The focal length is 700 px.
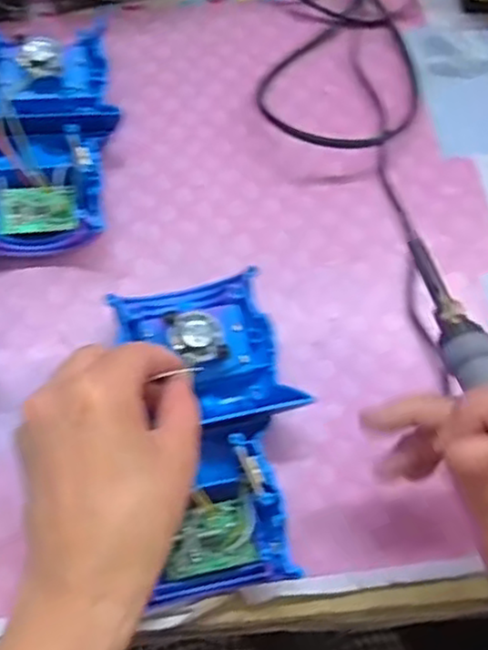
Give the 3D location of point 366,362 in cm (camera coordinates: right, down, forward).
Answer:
(6.8, 2.1, 40.1)

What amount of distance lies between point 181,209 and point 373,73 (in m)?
0.163

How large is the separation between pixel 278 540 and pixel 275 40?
33.1cm

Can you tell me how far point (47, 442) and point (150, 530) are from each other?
0.173 ft

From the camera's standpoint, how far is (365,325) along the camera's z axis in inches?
16.15

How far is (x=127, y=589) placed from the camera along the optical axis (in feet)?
0.859

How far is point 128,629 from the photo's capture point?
0.260 metres

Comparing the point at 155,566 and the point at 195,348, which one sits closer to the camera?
the point at 155,566

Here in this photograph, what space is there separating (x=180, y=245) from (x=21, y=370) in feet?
0.391

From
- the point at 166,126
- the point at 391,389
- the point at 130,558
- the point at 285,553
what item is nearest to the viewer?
the point at 130,558

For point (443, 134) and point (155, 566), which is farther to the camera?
point (443, 134)

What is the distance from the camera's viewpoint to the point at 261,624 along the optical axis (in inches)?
13.88

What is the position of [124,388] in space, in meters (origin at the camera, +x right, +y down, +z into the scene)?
(-0.049, 0.026, 0.285)

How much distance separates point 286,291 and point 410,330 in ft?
0.239

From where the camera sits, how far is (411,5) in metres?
0.503

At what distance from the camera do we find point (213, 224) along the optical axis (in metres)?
0.425

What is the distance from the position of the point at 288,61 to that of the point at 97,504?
338mm

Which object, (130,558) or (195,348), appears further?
(195,348)

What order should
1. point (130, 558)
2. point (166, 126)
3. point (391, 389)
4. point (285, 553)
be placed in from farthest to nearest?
point (166, 126), point (391, 389), point (285, 553), point (130, 558)

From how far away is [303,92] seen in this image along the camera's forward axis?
18.47 inches

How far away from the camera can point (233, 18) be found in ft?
1.608

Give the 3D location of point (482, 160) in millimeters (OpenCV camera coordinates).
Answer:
(152, -105, 464)

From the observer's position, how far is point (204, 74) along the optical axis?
18.40 inches
